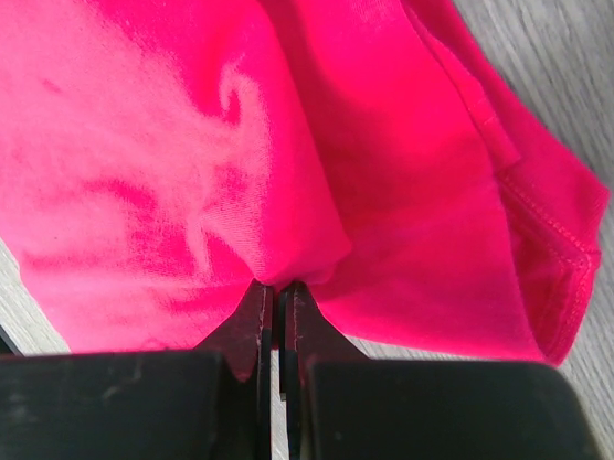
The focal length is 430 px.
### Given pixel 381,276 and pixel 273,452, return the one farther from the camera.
Pixel 273,452.

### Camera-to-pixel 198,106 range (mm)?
Around 138 mm.

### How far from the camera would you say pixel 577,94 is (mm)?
Around 138 mm.

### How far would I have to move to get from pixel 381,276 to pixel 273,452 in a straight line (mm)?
Around 180 mm.

